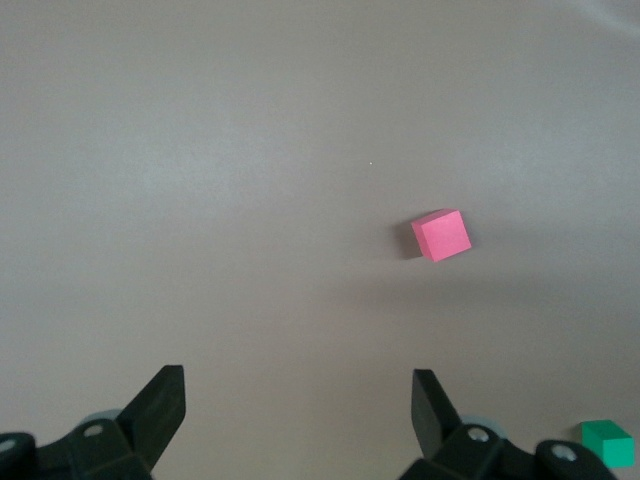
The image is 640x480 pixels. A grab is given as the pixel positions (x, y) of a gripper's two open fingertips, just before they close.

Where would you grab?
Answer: [[423, 209], [453, 258]]

